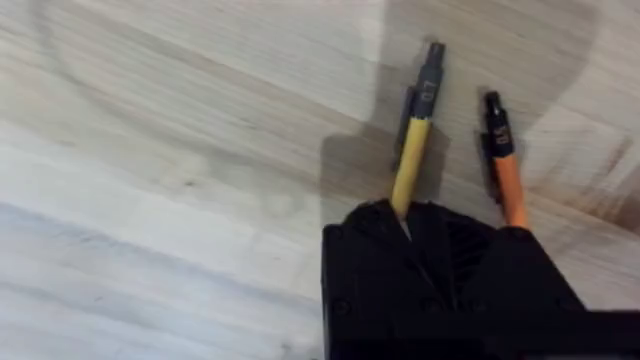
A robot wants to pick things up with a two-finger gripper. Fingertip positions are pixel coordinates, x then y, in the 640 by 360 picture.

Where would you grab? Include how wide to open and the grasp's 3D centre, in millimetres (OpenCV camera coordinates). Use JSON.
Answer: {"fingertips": [[468, 161], [535, 141]], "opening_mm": 33, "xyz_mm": [94, -16, 187]}

